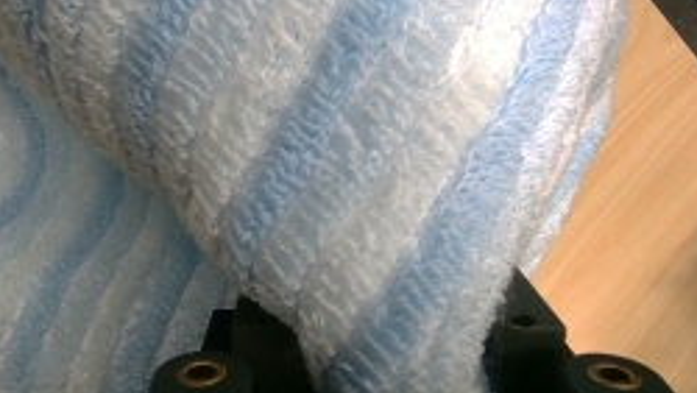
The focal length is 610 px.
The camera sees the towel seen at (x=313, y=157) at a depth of 7 centimeters.
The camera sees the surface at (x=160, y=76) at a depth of 7 centimeters.
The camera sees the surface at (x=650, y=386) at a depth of 7 centimeters.
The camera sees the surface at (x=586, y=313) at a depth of 32 centimeters.
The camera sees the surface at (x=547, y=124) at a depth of 7 centimeters.
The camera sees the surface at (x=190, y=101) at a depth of 7 centimeters.
